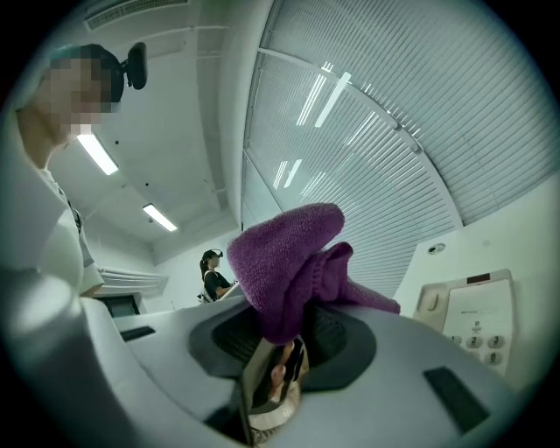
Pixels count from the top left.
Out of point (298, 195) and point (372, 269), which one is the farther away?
point (298, 195)
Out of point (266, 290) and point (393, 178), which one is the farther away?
point (393, 178)
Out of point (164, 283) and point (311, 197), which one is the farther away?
point (164, 283)
